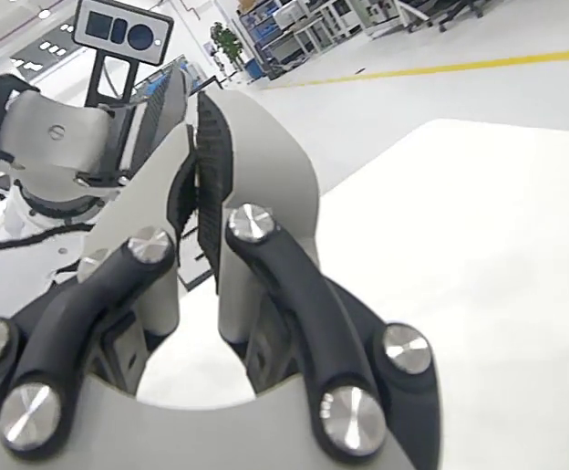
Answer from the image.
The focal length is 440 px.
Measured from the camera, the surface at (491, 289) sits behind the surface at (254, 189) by 28.0 cm.
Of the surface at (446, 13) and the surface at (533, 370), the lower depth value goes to the surface at (533, 370).
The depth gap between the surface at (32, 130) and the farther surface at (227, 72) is 608.3 cm.
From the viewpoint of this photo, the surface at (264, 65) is 618.3 cm away.
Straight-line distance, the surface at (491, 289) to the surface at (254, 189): 32.6 cm.
